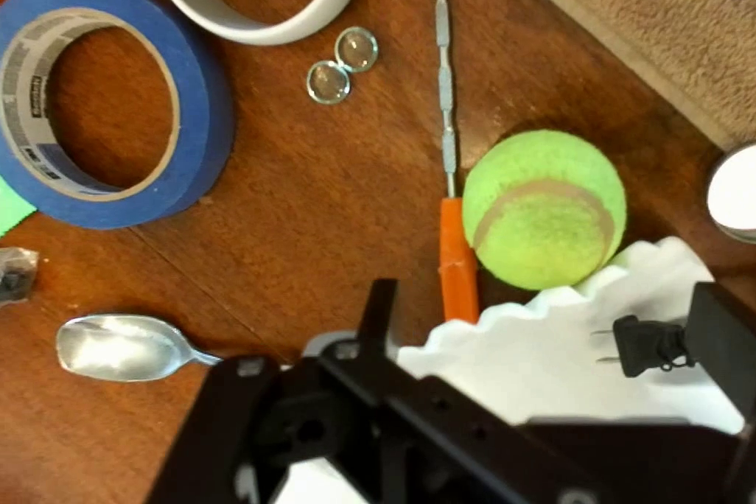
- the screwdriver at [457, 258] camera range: 0.24 m
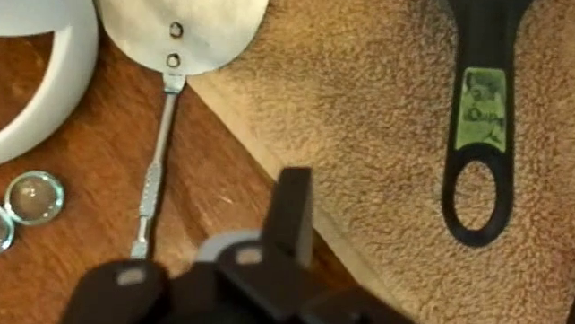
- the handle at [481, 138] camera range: 0.21 m
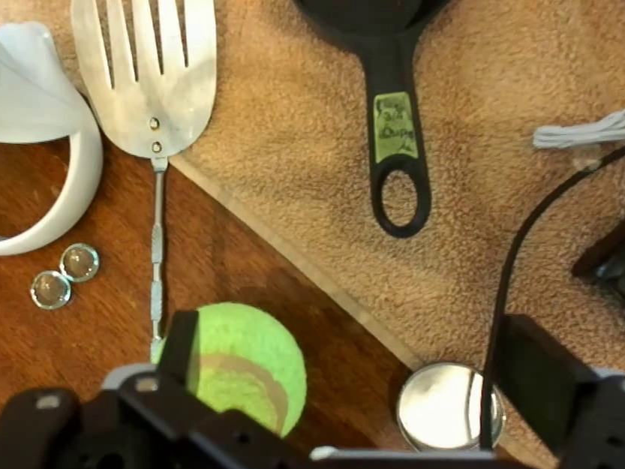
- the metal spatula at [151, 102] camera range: 0.26 m
